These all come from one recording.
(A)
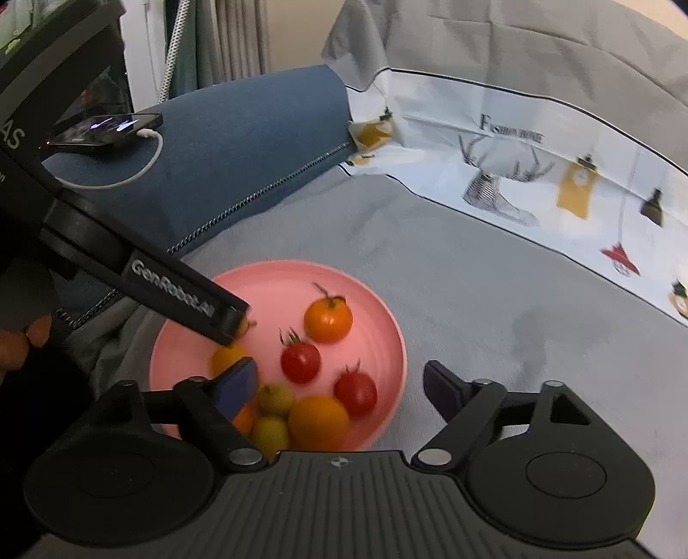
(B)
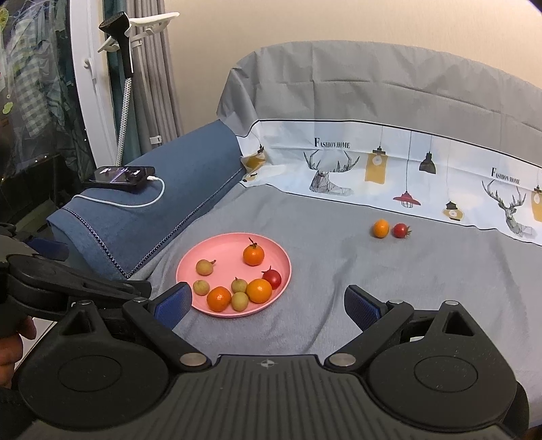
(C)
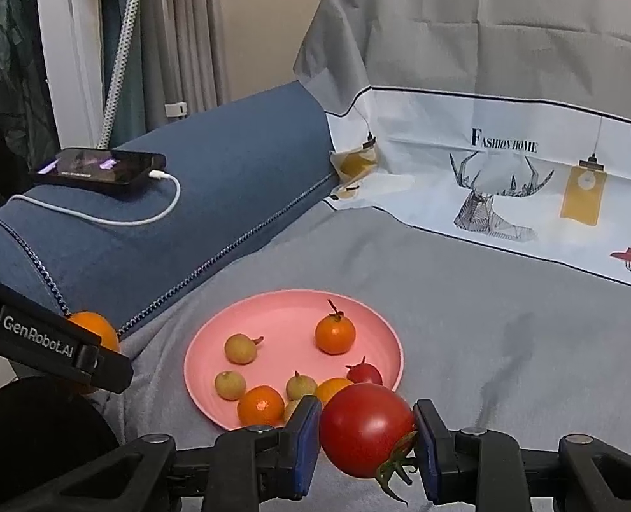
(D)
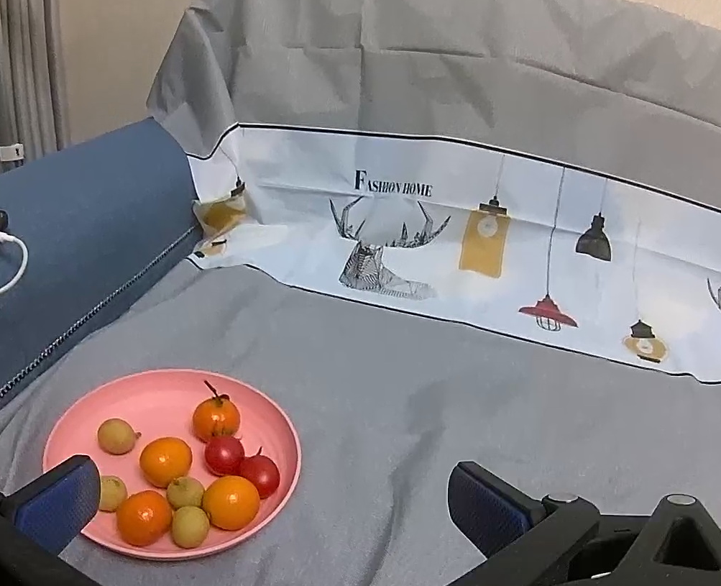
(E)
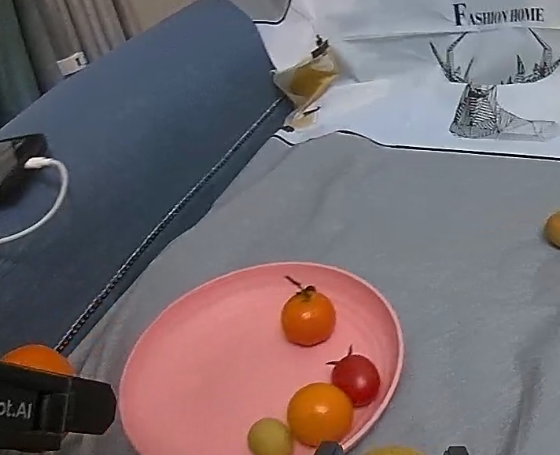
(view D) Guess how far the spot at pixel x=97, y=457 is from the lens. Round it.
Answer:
around 37cm
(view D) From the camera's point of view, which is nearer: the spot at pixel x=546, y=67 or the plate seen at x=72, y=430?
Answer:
the plate seen at x=72, y=430
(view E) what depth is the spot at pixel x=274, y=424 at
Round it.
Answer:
around 34cm
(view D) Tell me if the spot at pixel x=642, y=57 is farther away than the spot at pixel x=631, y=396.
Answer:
yep
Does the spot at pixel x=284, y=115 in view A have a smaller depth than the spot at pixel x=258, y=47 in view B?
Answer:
yep
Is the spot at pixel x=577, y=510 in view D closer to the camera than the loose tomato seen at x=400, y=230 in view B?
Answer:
yep
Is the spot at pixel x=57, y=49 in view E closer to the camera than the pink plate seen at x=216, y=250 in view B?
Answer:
nope
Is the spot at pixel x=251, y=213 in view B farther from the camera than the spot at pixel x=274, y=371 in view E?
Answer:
yep
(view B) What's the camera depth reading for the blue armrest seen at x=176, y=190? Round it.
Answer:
around 50cm
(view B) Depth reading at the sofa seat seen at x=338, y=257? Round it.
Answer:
around 47cm
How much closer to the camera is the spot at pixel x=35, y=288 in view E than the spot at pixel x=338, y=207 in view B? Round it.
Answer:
19cm
